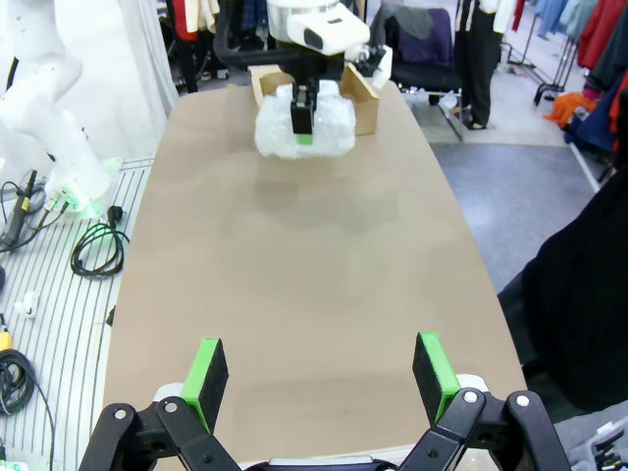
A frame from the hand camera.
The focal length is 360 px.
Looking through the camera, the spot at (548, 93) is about 2671 millimeters away.
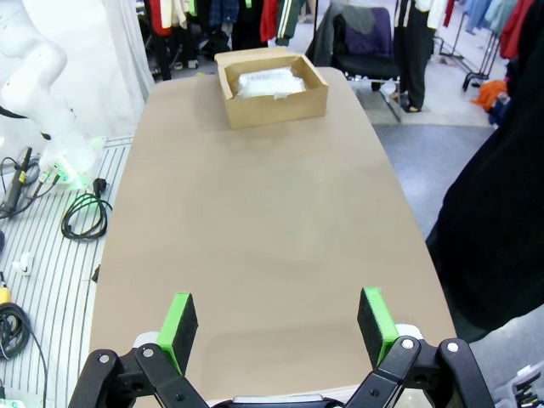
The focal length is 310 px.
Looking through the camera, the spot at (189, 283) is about 486 millimeters away.
